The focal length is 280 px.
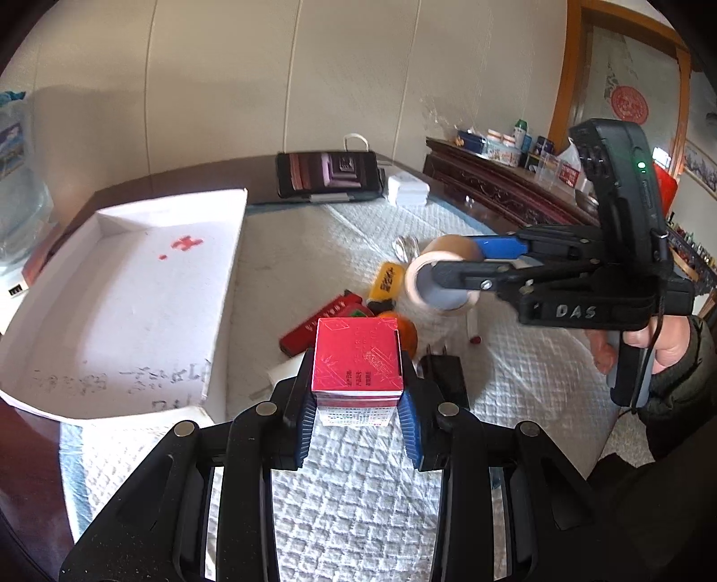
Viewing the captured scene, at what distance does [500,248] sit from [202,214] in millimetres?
349

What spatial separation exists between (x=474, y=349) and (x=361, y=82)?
81.2cm

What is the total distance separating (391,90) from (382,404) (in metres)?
0.927

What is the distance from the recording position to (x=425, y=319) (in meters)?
0.232

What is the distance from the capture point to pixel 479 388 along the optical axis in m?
0.180

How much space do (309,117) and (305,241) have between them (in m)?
0.574

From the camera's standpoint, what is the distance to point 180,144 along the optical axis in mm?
536

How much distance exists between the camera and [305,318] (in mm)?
217

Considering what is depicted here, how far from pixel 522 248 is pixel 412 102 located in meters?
0.848

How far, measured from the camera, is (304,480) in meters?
0.121

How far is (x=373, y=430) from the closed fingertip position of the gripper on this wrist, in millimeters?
53

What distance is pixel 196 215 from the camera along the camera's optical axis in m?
0.318

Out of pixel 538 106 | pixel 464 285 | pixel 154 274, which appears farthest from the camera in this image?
pixel 538 106

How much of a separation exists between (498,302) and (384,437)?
19.4 cm

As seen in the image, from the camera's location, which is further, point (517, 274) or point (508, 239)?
point (508, 239)

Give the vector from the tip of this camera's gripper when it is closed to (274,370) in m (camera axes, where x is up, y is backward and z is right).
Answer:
(-0.010, -0.020, -0.046)

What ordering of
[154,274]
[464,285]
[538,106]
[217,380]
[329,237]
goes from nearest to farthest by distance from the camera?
[217,380]
[464,285]
[154,274]
[329,237]
[538,106]

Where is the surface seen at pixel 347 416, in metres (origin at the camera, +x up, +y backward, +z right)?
(-0.050, -0.103, -0.003)

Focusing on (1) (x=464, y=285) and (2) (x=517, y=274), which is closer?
(2) (x=517, y=274)

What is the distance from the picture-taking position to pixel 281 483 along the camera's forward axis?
118 mm

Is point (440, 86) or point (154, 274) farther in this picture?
point (440, 86)

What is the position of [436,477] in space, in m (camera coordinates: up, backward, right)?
(-0.106, -0.128, 0.047)

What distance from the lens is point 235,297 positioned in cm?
22.6

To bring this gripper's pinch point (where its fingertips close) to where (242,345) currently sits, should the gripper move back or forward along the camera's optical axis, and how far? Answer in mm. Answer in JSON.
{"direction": "forward", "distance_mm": 56}

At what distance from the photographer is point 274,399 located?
82mm

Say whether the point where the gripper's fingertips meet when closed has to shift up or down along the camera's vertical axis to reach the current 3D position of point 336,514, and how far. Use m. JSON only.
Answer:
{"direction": "down", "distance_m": 0.079}

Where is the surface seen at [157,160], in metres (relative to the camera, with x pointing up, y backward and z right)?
(0.349, -0.527, -0.519)
